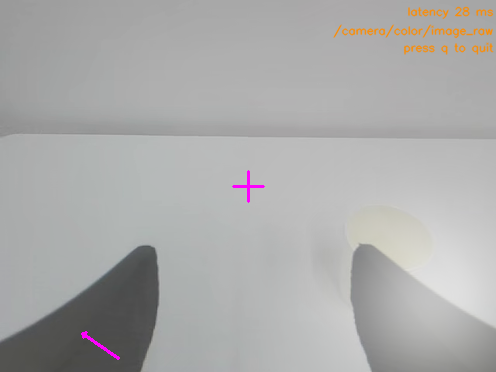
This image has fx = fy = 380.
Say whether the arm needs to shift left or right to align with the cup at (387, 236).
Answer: right
